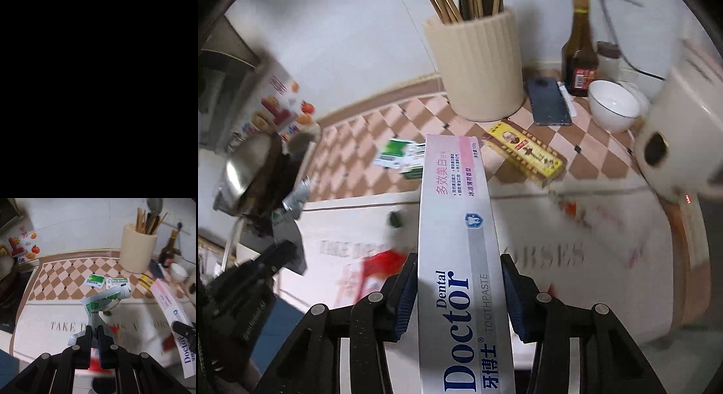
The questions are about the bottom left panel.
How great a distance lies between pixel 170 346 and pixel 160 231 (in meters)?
0.552

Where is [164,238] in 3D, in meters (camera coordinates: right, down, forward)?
(0.385, -0.334, 0.398)

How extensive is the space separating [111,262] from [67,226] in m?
0.298

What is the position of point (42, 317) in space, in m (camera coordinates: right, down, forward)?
(-0.213, 0.080, 0.331)

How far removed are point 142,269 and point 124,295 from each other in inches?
12.96

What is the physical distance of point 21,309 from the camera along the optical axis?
0.350 metres

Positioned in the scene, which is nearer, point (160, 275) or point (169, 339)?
point (169, 339)

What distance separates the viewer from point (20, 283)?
407mm

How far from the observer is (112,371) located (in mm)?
220

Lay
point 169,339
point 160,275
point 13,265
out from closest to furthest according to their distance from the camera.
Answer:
point 169,339 < point 13,265 < point 160,275

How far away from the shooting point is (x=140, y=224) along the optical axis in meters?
0.254

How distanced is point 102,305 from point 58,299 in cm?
27.0

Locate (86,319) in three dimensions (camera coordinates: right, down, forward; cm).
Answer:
(-3.9, 7.8, 32.1)

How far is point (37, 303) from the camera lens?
367mm

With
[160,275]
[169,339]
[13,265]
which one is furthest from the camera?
[160,275]

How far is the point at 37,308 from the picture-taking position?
1.166 feet

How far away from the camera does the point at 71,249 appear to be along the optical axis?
510 millimetres

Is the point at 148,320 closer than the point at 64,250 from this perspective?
Yes

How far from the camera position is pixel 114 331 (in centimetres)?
29.3

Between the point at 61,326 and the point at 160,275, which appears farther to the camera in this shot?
the point at 160,275

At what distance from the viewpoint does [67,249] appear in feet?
1.653

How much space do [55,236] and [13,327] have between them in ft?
1.643

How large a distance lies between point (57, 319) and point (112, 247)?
46.0cm
